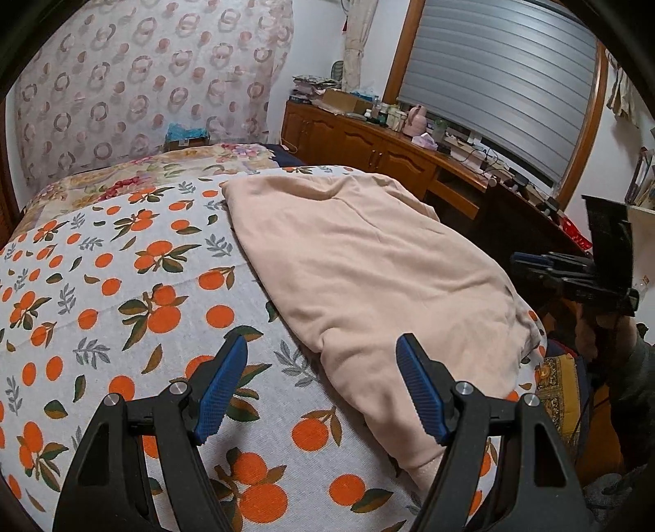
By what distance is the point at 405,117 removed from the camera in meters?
1.376

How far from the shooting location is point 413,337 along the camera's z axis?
10.8 cm

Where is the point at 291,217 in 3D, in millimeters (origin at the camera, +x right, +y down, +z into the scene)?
(-32, -62, 267)

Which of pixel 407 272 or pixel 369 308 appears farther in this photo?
pixel 407 272

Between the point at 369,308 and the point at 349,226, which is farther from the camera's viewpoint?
the point at 349,226

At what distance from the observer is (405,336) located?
0.358 feet

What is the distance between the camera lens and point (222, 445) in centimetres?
10.8

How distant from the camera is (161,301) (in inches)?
6.41

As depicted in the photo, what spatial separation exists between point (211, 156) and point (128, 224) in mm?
1065

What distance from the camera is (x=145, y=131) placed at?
127.1 centimetres

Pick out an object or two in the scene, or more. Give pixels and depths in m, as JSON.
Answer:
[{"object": "pale beige garment", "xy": [369, 262], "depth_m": 0.229}]

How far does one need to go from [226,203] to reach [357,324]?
0.206m

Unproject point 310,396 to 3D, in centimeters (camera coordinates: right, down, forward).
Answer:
(-0.7, 7.5, 14.4)

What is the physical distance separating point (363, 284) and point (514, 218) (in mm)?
726

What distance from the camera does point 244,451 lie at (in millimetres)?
110

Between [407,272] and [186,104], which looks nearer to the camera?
[407,272]

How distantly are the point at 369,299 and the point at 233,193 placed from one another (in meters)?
0.185

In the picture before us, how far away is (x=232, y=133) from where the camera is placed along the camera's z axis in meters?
1.695
